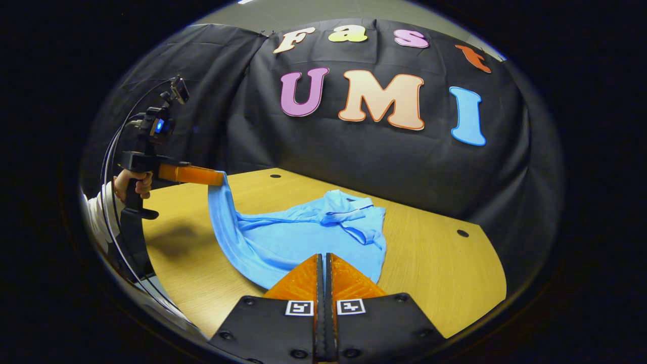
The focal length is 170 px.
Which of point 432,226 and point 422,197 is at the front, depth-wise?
I'd say point 432,226.
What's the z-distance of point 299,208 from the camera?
About 44.3 centimeters from the camera.
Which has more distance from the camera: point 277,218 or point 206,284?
point 277,218
